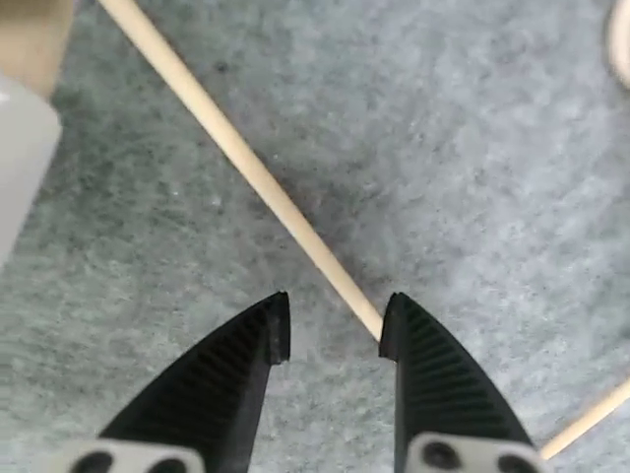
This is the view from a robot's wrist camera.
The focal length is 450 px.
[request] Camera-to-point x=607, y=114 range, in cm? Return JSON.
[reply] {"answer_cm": 13.5}
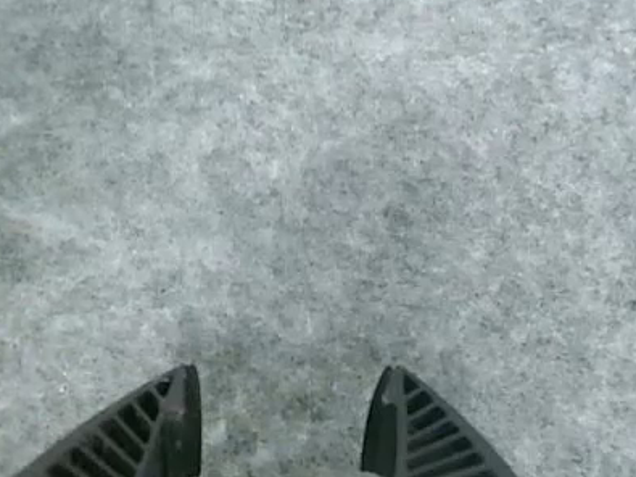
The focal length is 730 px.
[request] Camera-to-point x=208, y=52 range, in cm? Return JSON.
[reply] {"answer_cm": 18.8}
